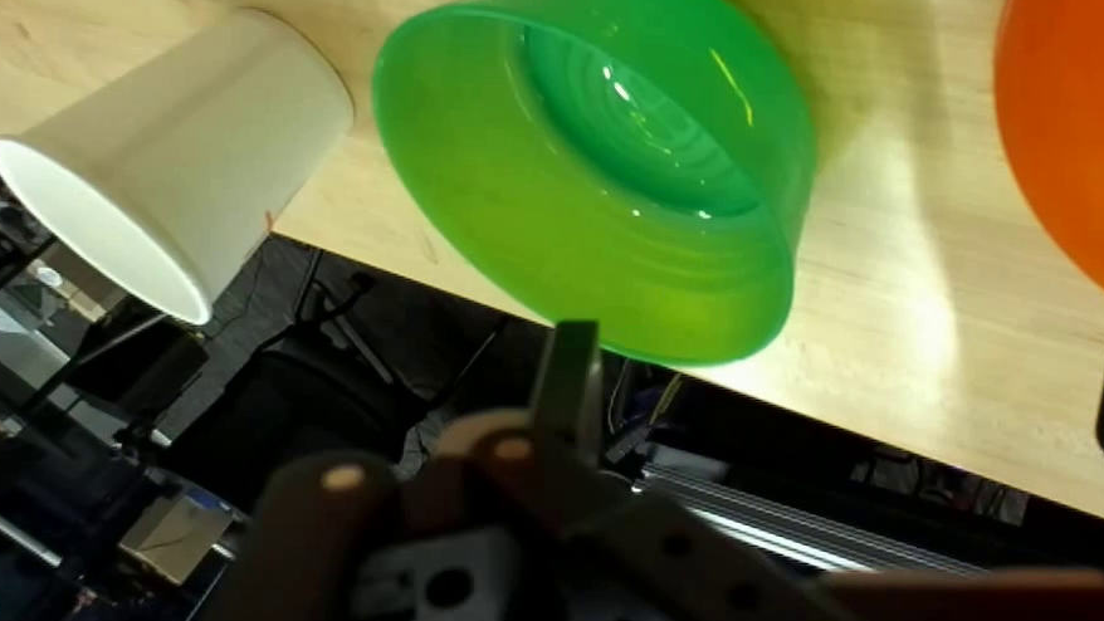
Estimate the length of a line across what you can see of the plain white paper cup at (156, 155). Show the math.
Physical size ≈ 10.0 cm
Edges: (82, 257), (261, 12)
Size in pixels = √((261 − 82)² + (257 − 12)²) = 303 px
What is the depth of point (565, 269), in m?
0.282
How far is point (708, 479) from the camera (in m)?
0.723
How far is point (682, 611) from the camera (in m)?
0.081
